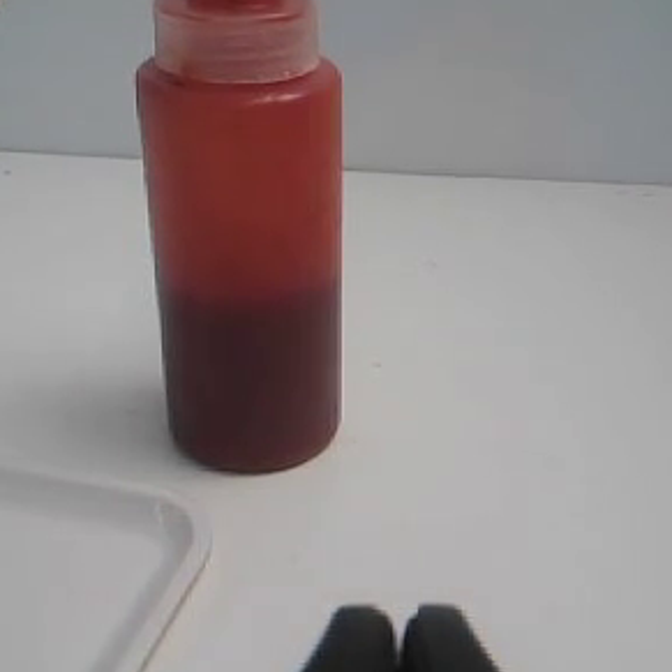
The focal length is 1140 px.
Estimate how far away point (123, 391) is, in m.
0.50
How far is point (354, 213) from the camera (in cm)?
66.9
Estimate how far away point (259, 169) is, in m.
0.38
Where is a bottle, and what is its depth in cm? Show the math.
Pixel: (239, 234)
Edges: (148, 198), (340, 198)
Apparent span = 340 − 148 = 192 px
True span ≈ 6.8 cm
Distance from the camera = focal length × true span / apparent span = 1140 × 6.8 / 192 = 40.4 cm
